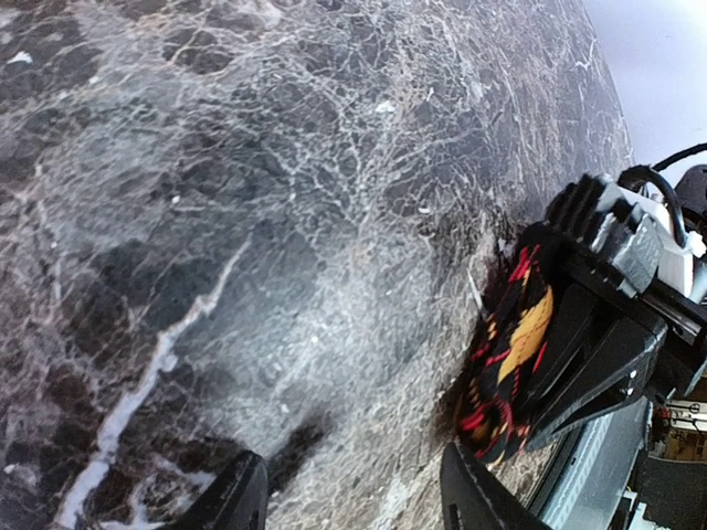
[INFO] pixel x=90, y=145 distance from viewpoint: 7 cm.
[INFO] farther target (pixel x=411, y=310, pixel x=70, y=457): Pixel x=411, y=310.
[INFO] depth excess of pixel x=614, y=166 over pixel x=209, y=178: 25 cm.
